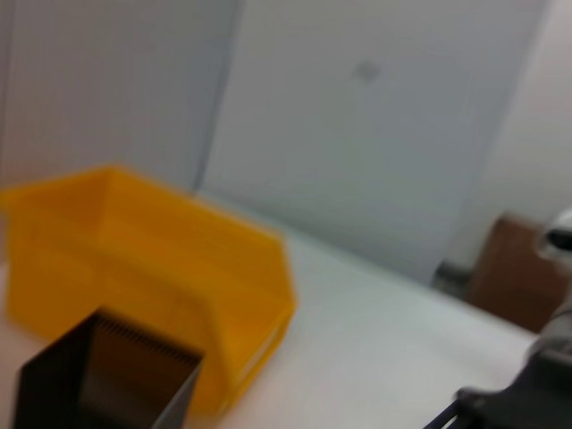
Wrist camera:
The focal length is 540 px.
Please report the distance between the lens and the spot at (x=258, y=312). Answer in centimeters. 50.1
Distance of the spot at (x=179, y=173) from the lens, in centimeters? 79.2
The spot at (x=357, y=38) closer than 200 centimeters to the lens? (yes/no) Yes
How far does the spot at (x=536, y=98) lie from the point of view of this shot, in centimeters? 236.4
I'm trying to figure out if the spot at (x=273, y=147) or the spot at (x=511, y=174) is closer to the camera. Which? spot at (x=273, y=147)
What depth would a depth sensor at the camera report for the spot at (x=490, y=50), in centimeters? 74.5
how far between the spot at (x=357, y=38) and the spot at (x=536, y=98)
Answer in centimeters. 189.5
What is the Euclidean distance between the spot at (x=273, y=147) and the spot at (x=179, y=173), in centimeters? 15.3
